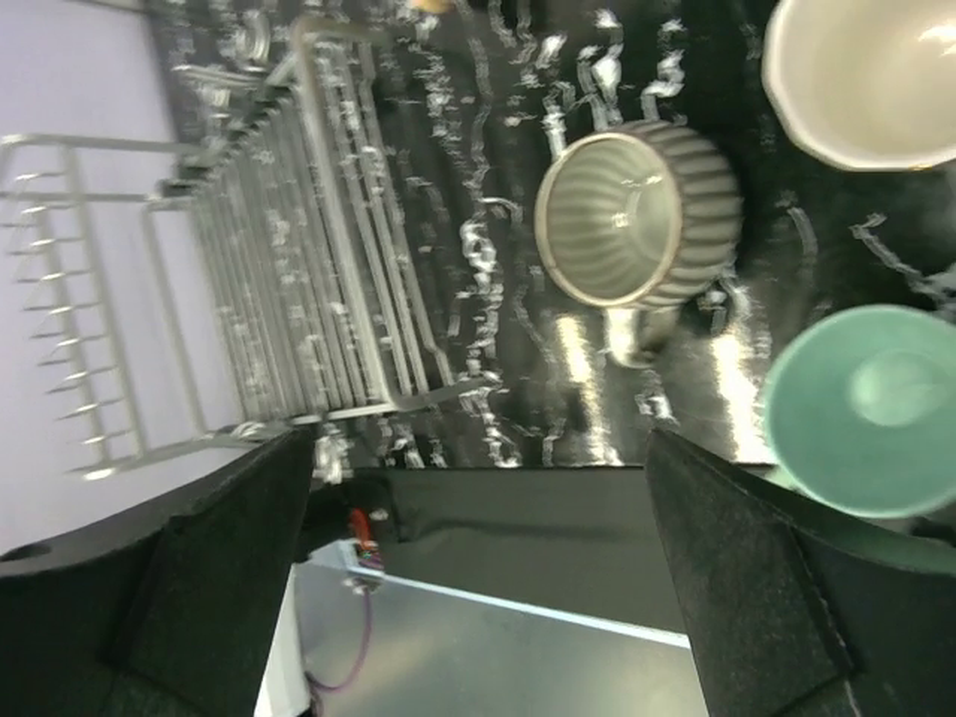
Question: Identify whether the cup at (638,200) is left or right of the gripper in the image.
Answer: right

Question: Looking down the gripper's axis, how far ahead of the tips is the cup at (638,200) in millimetres? Just the number.
Answer: 229

